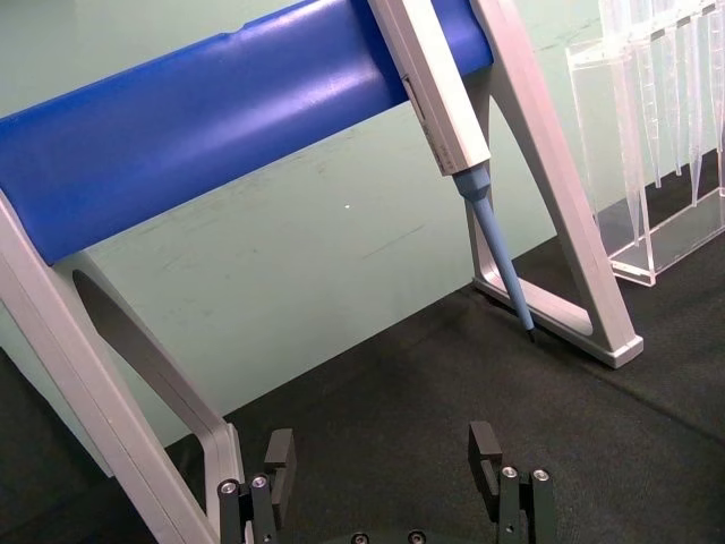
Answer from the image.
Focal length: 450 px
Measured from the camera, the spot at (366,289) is 30.9 inches away.
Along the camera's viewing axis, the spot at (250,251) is 27.0 inches out.
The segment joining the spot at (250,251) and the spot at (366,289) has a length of 8.4 inches.
